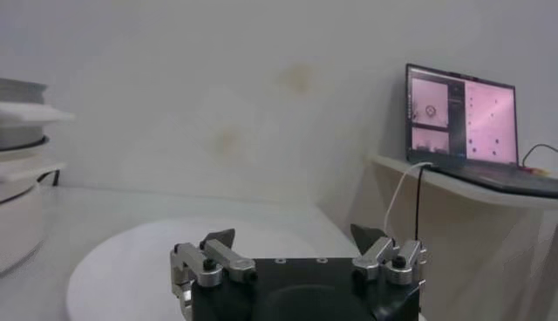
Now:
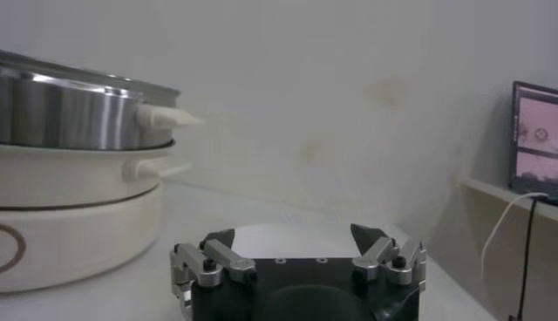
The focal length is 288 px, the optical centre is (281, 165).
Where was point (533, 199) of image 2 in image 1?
[420, 168]
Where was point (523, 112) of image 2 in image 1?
[415, 91]
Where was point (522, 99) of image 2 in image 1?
[414, 80]
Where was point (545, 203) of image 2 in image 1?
[429, 171]
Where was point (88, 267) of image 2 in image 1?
out of view
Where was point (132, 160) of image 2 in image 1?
out of view
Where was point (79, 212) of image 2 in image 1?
out of view
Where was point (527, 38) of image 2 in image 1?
[413, 25]
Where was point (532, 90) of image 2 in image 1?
[421, 71]
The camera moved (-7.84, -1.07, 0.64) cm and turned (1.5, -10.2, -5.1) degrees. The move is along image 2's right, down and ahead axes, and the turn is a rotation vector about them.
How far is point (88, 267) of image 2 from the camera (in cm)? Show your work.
In image 1: out of view, so can't triangulate
Depth ≈ 30.7 cm
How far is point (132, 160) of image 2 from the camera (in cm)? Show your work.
In image 1: out of view, so can't triangulate
Depth ≈ 31.3 cm
